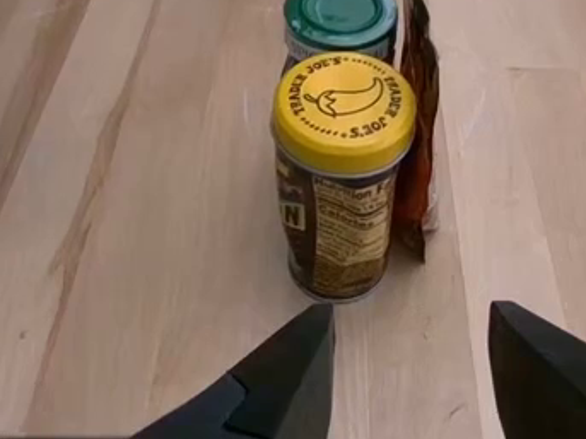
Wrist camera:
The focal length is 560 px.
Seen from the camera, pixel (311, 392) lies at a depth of 3.0 in.
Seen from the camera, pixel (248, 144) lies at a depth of 12.5 in.
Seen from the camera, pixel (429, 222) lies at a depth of 10.6 in.
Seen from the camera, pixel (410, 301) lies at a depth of 10.1 in.
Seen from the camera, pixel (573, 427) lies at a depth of 2.7 in.
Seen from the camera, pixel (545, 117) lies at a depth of 12.6 in.
